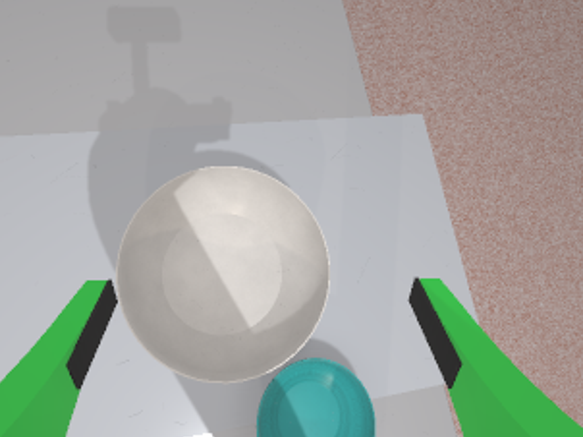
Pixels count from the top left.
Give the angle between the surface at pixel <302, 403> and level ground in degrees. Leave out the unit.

0

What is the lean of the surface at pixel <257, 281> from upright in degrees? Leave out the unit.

90

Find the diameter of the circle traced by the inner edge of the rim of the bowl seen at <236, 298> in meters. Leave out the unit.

0.22

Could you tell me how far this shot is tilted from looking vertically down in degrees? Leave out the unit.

19

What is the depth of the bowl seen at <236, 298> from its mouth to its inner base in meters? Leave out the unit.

0.07

